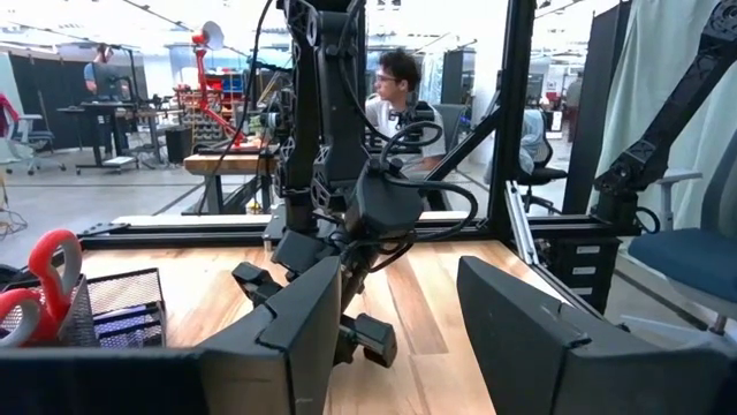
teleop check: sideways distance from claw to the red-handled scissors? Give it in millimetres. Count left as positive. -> 222
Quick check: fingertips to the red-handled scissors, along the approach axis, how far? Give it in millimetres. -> 105
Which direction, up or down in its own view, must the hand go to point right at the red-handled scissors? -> down
